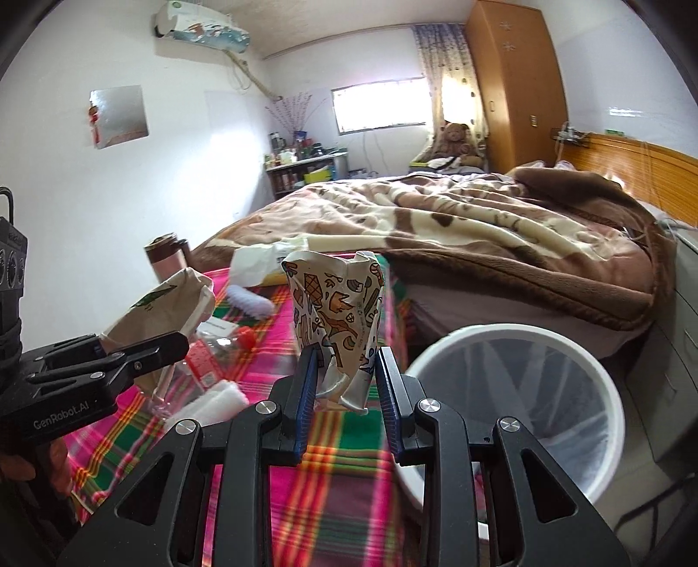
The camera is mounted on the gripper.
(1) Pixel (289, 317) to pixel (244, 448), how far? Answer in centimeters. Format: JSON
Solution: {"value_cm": 32.5}
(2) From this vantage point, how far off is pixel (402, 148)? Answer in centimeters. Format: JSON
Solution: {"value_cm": 238.0}
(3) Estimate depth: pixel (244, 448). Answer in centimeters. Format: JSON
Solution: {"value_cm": 5.9}
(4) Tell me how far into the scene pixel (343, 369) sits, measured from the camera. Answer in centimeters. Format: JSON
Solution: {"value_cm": 10.9}
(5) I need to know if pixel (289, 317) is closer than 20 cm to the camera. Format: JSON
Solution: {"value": false}
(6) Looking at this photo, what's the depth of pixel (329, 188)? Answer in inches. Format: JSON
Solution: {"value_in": 60.0}
